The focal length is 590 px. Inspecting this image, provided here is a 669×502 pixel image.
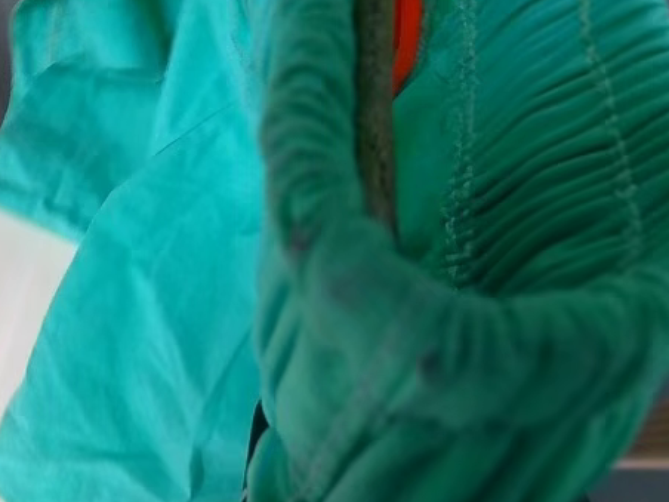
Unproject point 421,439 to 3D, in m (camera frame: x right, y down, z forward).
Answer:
(0.009, 0.020, 0.065)

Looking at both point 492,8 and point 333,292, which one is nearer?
point 333,292

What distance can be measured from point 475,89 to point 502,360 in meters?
0.048

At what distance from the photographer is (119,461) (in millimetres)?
121

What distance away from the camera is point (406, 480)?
0.064 m

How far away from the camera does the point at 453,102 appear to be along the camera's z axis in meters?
0.096

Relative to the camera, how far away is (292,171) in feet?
0.227

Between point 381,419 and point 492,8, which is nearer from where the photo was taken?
point 381,419

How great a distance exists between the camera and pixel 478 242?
0.286ft

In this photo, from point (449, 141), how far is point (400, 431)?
49mm

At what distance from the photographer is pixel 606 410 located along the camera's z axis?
0.069m

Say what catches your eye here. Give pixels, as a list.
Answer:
- wire hanger (364, 95)

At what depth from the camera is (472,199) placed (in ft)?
0.291

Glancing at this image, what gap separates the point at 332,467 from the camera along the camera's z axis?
0.221 ft

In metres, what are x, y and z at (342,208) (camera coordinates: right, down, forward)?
(0.001, -0.005, 0.068)

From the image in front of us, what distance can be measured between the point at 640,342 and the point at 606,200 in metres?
0.020
